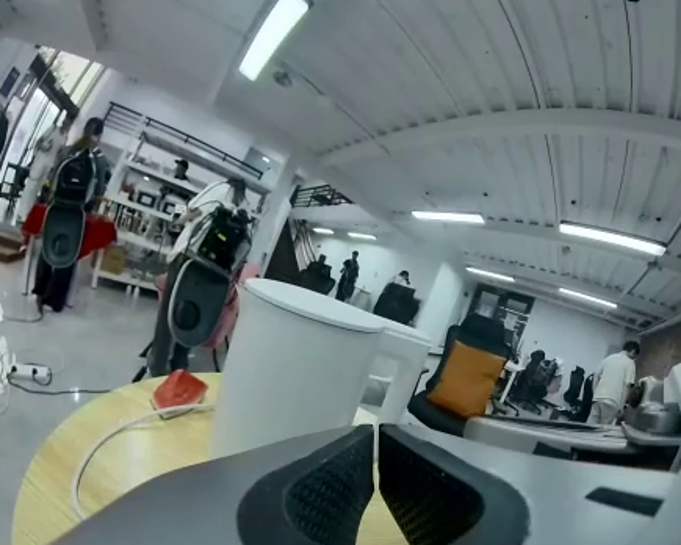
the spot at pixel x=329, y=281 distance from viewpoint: 3.00 m
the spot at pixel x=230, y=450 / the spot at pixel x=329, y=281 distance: 2.82 m
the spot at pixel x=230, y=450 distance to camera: 0.18 m
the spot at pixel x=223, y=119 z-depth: 3.07 m
